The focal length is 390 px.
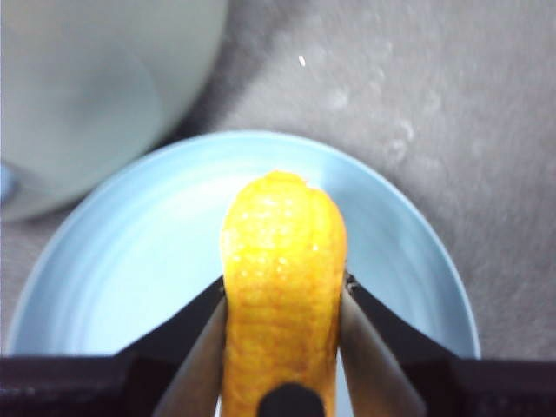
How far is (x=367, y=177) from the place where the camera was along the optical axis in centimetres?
18.1

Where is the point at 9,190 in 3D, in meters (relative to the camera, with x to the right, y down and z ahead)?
(-0.117, -0.007, 0.167)

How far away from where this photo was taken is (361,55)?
0.762ft

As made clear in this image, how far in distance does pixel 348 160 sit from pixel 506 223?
8.1cm

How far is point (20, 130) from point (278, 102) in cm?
13.0

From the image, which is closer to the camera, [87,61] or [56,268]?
[87,61]

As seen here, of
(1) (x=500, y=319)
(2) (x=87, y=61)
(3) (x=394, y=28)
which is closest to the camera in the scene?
(2) (x=87, y=61)

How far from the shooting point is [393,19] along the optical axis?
238 mm

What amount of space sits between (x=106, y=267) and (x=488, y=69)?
230mm

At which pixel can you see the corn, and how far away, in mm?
(283,287), 103 mm

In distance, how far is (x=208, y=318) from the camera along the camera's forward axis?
97 mm

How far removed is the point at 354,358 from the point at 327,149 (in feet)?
0.349

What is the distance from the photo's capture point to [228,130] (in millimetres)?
229

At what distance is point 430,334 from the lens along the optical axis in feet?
0.551

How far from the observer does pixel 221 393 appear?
10.9 centimetres

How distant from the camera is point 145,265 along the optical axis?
0.665ft

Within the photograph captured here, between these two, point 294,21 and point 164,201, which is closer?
point 164,201

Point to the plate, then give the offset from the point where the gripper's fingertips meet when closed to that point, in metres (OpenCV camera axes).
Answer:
(129,270), offset (-0.080, 0.007, 0.069)

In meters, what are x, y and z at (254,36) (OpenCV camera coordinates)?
(-0.020, -0.108, 0.250)

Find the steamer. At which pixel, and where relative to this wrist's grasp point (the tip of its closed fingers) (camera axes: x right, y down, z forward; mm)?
(87, 96), offset (-79, -70, 24)
